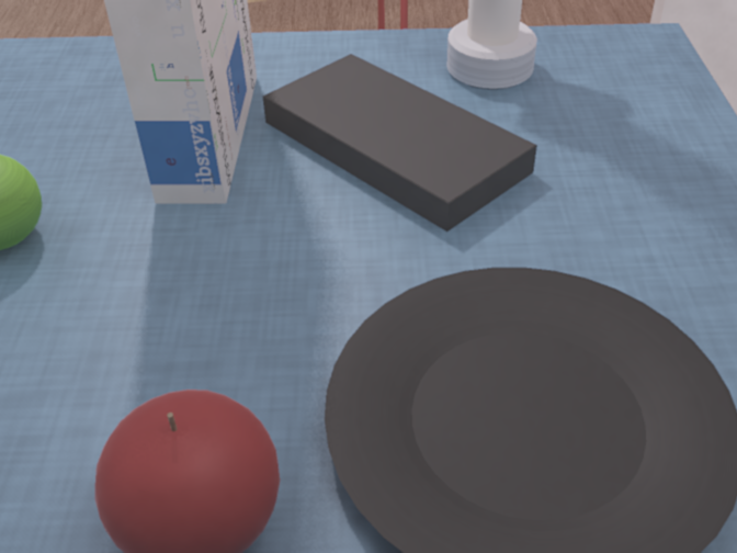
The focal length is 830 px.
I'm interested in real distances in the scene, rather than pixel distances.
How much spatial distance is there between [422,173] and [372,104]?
0.326 feet

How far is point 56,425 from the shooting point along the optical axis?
466 mm

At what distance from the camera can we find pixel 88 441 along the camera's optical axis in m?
0.46

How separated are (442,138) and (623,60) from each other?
24.0 cm

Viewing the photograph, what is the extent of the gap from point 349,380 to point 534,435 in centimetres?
10.6

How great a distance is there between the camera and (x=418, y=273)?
1.802 ft

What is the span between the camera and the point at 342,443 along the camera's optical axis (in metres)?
0.43

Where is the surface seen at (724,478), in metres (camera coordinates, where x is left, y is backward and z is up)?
(-0.178, -0.413, -0.101)

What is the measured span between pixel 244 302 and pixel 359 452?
0.481 feet

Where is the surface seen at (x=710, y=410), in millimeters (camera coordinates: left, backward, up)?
(-185, -445, -73)

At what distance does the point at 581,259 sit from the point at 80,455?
334 millimetres

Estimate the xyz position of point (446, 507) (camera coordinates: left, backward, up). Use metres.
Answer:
(-0.039, -0.412, -0.114)

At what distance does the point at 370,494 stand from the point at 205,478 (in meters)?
0.09

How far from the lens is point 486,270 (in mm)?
528

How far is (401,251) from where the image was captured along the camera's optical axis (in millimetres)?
566

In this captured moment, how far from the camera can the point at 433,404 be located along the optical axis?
0.46m

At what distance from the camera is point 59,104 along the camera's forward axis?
2.345 ft

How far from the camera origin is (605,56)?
757mm
